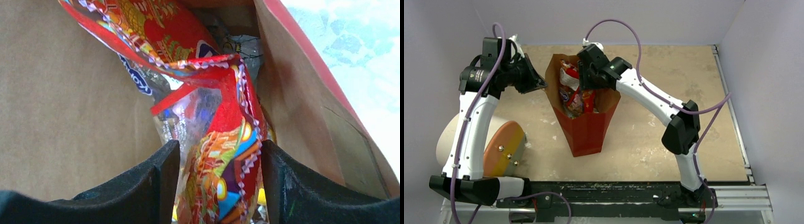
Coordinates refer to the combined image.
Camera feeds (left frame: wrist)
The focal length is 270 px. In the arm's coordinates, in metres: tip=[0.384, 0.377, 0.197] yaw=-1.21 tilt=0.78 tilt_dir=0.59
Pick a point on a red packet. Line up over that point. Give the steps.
Red packet: pixel (224, 121)
Going straight down, the gripper lands at: (220, 145)
Error right in the image: about 0.006 m
Error up in the image: about 0.016 m
Image right, in the arm's axes = (cos(yaw), sin(yaw)) = (cos(-1.21), sin(-1.21)) = (0.353, -0.936)
Image up, in the arm's axes = (-sin(yaw), cos(yaw)) = (0.936, 0.353)
Move = error right * image right + error up * image up = 0.006 * (0.353, -0.936) + 0.016 * (0.936, 0.353) = (0.017, 0.000) m
Goal = tip + move = (0.384, 0.377) + (0.017, 0.000) = (0.401, 0.377) m
Length of the move = sqrt(0.017^2 + 0.000^2) = 0.017 m
Lined up before moving (within 0.02 m)? 0.017 < 0.02, so yes
